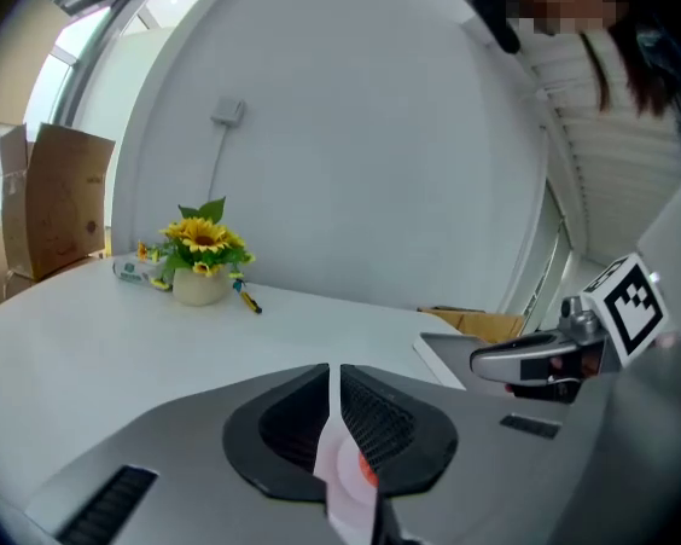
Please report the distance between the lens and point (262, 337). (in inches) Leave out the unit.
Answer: 11
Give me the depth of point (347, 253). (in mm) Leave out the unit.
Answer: 643
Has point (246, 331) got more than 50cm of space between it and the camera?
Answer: No.
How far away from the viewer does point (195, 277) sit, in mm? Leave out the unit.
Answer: 275
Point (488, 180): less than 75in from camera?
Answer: Yes.
